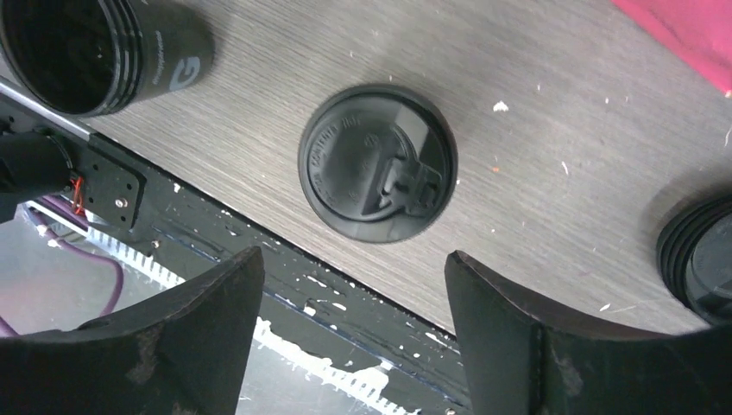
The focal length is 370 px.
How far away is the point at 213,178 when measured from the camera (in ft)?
1.148

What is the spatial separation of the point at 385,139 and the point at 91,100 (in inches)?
8.00

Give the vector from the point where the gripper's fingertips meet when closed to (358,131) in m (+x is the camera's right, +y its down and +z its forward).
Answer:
(0.002, -0.060, 0.044)

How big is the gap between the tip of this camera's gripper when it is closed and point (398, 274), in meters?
0.196

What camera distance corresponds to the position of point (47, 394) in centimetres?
5.1

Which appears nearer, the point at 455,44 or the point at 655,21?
the point at 655,21

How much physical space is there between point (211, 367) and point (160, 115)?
311 mm

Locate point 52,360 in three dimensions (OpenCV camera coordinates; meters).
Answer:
(-0.040, 0.019, 0.048)

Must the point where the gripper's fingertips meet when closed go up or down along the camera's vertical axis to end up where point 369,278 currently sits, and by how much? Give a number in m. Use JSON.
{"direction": "down", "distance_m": 0.044}

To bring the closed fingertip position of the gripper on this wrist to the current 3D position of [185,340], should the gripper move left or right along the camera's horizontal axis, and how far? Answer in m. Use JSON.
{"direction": "left", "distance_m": 0.036}

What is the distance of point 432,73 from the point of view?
27.1 centimetres

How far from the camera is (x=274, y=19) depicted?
284 millimetres

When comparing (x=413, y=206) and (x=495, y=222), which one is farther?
(x=495, y=222)

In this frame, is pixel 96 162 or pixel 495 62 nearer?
pixel 495 62

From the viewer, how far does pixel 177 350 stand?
0.260ft

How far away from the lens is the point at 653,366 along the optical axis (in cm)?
4.8

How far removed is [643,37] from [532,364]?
0.838 ft

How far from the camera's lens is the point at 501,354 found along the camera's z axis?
91mm

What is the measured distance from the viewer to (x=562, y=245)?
29.3cm

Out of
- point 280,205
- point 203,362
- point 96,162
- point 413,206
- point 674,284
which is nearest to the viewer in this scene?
point 203,362

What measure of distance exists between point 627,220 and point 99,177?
47.2cm

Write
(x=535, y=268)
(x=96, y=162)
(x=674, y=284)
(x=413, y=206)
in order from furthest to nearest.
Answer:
(x=96, y=162) > (x=535, y=268) > (x=674, y=284) > (x=413, y=206)

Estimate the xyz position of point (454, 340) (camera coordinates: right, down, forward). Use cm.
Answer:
(8.7, 12.0, 35.0)

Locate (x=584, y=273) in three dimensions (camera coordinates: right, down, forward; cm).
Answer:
(17.9, 4.9, 29.6)

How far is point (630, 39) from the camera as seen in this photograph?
23.5 cm

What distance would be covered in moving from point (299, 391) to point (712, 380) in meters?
0.433

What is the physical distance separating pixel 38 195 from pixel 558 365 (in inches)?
17.38
